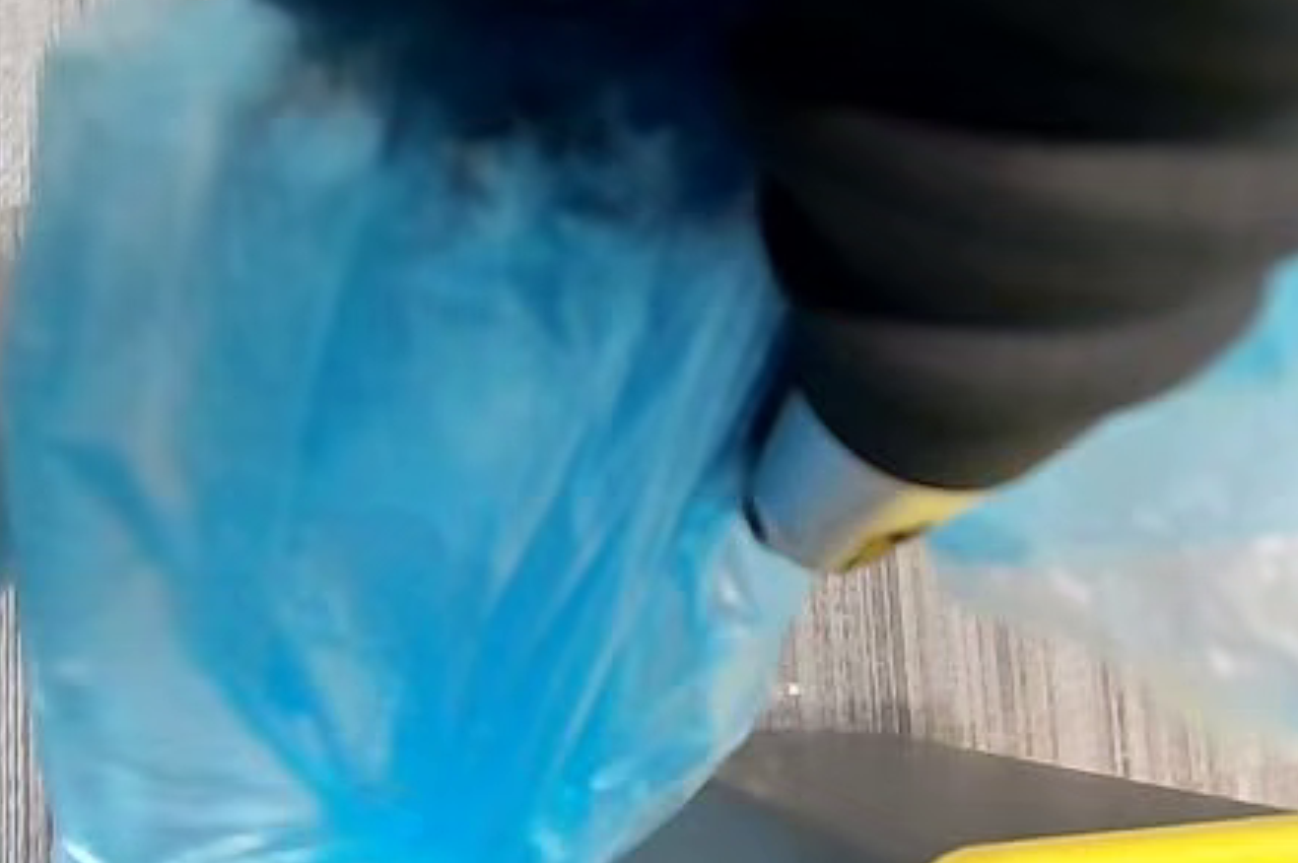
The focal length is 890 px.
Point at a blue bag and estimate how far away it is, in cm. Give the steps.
Pixel: (391, 332)
Edge pixels: (13, 485), (746, 422)
Size in the image = sqrt((746 - 13)^2 + (485 - 422)^2) = 736 px
Physical size: about 8.0 cm
Depth = focal length * physical size / size in the image = 890 * 8.0 / 736 = 9.7 cm
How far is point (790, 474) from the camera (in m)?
0.09
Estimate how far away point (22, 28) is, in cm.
50.6
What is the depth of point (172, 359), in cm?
9.2
